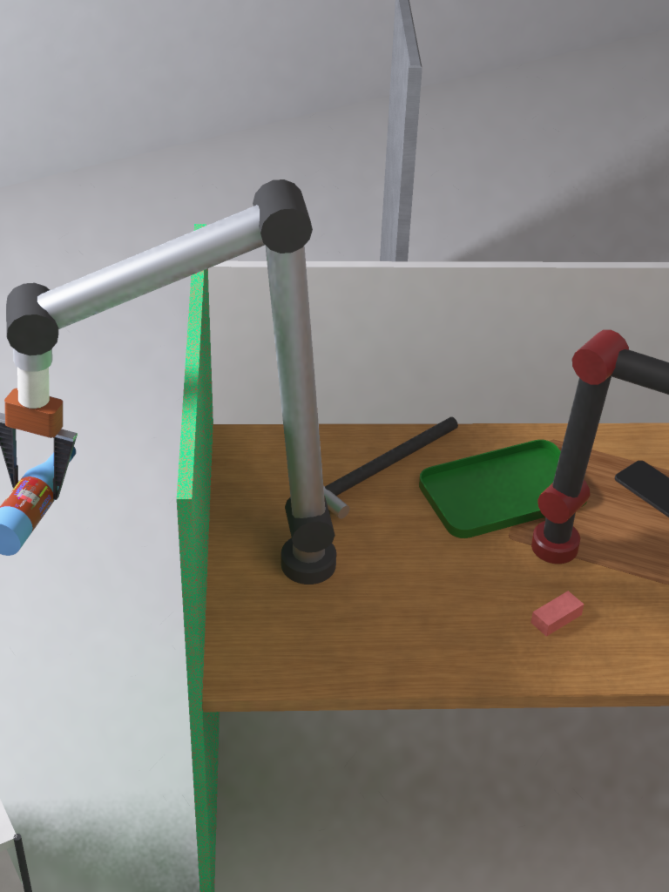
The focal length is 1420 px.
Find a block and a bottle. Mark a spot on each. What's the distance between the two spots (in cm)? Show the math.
Block: at (557, 613), depth ≈ 225.9 cm
Bottle: at (26, 506), depth ≈ 207.8 cm
Gap across the image ≈ 82.6 cm
Depth gap = 225.9 - 207.8 = 18.1 cm
Straight-line distance = √(gap across the image² + depth gap²) = √(82.6² + 18.1²) = 84.6 cm
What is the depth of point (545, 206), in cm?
448.2
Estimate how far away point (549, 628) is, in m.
2.246
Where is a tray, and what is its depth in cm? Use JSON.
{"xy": [490, 488], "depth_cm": 251.1}
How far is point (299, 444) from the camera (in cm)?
214.4
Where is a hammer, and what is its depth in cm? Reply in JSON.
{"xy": [381, 464], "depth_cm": 252.5}
